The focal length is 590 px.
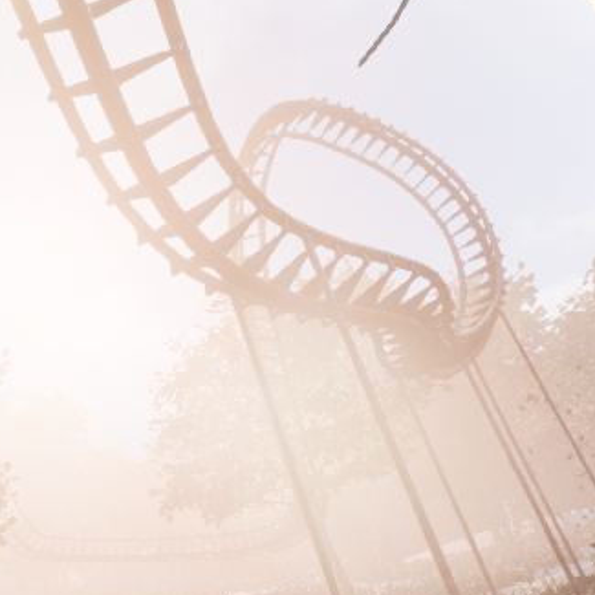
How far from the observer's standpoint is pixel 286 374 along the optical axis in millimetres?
26428

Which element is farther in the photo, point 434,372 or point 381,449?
point 381,449

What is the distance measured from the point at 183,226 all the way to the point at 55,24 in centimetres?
349

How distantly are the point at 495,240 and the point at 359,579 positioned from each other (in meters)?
36.6

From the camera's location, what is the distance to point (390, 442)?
32.6ft

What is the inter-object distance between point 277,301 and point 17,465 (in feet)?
240

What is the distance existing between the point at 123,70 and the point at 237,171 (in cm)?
261

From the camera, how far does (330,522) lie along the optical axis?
7029cm

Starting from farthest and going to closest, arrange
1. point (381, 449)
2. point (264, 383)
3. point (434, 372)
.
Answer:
point (381, 449) → point (434, 372) → point (264, 383)

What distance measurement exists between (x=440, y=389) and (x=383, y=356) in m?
63.8

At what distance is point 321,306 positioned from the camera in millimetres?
12697

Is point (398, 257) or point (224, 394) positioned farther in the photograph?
point (224, 394)

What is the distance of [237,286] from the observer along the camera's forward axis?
11816 mm

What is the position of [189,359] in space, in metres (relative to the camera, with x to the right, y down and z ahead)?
(-6.25, 3.67, 32.52)

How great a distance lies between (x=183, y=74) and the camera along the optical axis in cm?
954

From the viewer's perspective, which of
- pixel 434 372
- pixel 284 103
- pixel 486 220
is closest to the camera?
pixel 434 372

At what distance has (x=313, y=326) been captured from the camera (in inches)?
1288

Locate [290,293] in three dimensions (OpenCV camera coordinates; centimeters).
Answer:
(-24, 1, 1210)

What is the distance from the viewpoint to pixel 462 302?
30348 mm

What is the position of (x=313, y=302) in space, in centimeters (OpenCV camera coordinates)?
(24, 20, 1256)

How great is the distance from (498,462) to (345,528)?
19.4 meters

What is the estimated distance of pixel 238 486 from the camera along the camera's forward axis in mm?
30753
